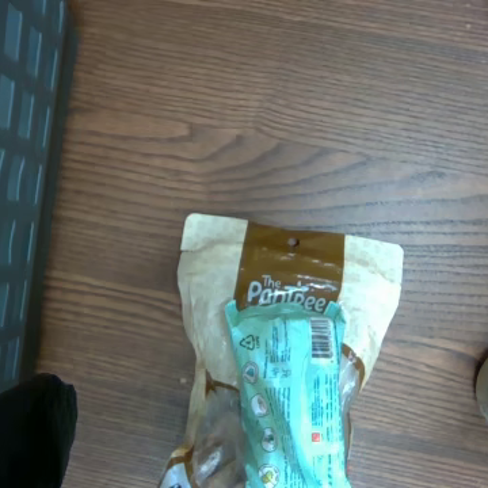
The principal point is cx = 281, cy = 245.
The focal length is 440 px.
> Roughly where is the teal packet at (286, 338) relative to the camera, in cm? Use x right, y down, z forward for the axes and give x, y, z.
(0.4, 5.6, 26.5)
